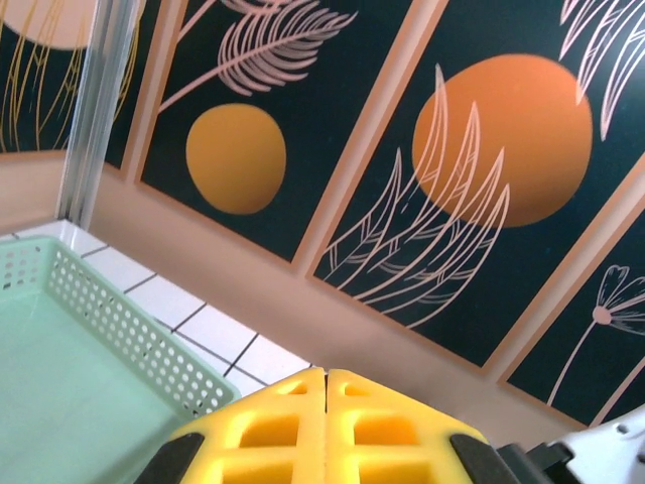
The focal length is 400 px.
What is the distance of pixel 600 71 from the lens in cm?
48.6

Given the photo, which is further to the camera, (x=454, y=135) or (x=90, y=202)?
(x=90, y=202)

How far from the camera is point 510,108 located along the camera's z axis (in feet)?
1.715

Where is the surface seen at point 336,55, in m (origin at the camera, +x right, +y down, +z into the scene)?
(0.022, -0.265, 0.560)

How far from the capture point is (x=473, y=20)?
0.505 metres

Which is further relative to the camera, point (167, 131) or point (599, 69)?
point (167, 131)

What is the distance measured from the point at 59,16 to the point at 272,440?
0.689 meters

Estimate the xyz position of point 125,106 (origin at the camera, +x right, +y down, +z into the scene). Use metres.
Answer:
(-0.329, -0.233, 0.667)

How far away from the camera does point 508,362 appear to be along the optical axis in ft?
2.033

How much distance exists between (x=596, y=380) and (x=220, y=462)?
2.322ft

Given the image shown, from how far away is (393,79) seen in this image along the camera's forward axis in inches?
21.62

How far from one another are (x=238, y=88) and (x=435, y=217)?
0.358 metres

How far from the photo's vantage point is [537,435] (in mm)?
634

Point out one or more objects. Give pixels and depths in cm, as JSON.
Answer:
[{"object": "pale green basket", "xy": [111, 348], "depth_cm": 48.8}]

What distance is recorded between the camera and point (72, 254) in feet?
1.637

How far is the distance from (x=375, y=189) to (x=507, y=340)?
309 millimetres

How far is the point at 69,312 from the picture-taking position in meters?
0.510

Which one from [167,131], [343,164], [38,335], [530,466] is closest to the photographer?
[530,466]
